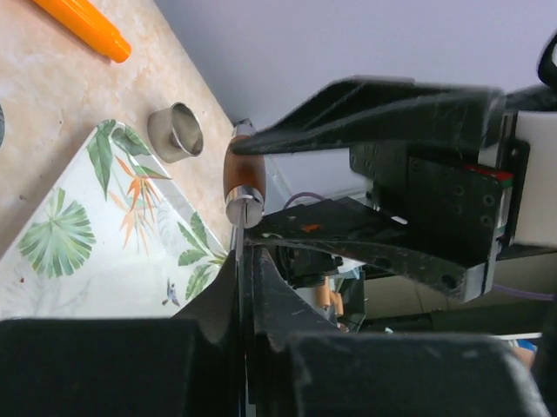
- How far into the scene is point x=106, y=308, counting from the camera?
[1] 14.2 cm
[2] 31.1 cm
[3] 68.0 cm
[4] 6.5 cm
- [2] 31.1 cm
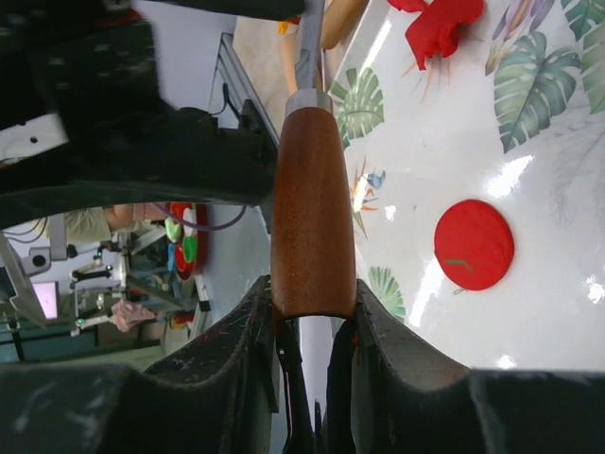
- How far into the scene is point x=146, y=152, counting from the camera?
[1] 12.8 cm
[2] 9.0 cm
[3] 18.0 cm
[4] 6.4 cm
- [3] 18.0 cm
